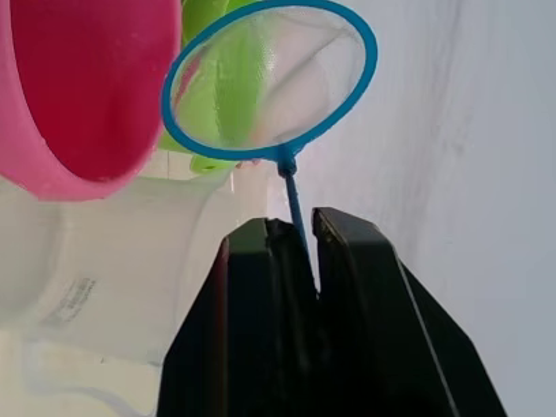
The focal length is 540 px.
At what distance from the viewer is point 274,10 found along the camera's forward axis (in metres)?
0.190

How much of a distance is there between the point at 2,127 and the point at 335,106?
104mm

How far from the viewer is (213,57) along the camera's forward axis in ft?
0.593

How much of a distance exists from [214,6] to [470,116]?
577 mm

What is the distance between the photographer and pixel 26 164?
0.145 meters

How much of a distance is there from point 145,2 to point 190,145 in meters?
0.067

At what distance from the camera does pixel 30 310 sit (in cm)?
25.5

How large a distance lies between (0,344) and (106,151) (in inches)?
5.17

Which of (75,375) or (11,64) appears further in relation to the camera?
(75,375)

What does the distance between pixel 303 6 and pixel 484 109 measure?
62.6 cm

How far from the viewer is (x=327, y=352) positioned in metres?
0.067

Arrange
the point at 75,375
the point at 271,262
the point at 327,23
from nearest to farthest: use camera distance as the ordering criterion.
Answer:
the point at 271,262
the point at 327,23
the point at 75,375

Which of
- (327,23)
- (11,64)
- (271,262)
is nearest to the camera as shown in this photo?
(271,262)

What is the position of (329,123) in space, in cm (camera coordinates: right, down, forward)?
(1.8, -3.0, 18.7)

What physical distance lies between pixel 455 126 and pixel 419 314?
0.763m

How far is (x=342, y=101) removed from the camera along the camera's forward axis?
18.3cm

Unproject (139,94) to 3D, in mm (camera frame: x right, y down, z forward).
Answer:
(-53, -43, 201)

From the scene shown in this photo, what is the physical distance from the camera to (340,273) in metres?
0.070

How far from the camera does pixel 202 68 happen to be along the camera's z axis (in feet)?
0.586

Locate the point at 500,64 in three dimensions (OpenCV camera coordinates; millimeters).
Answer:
(300, -194, 729)

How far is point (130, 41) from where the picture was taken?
201mm

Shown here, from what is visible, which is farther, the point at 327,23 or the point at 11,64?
the point at 327,23
